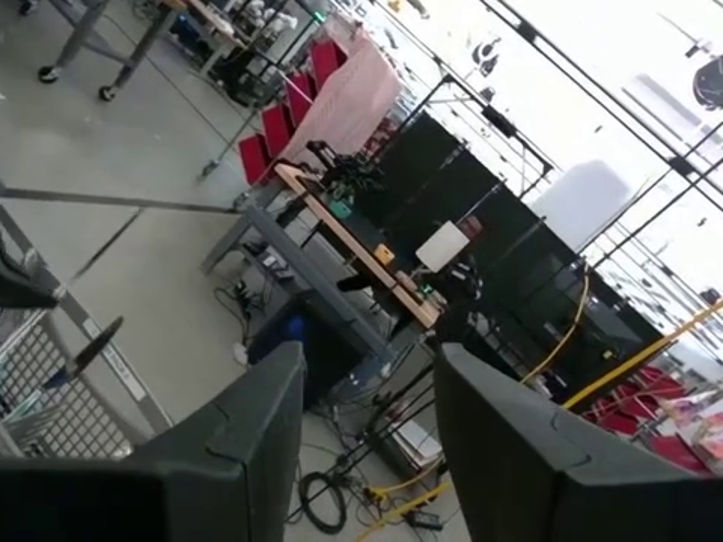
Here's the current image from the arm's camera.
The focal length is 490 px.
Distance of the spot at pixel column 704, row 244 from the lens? 318.7 cm
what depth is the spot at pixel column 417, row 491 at 278.3 cm
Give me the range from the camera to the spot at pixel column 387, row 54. 349.2 cm
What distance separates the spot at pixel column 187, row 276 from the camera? 279.1 cm
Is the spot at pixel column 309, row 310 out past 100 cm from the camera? yes
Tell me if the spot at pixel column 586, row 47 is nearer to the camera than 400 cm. yes
